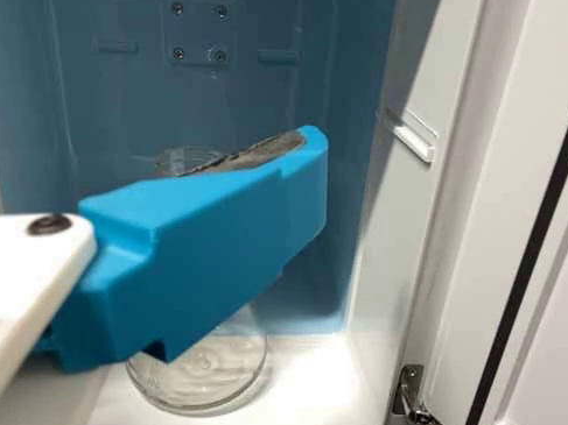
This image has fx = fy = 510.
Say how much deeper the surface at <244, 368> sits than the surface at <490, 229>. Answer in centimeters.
8.8 cm
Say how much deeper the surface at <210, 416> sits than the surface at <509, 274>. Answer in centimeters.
7.7 cm
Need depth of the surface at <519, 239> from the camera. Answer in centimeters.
18.4 cm
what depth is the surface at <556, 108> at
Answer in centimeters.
16.6 cm
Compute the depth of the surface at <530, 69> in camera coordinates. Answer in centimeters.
17.1 cm
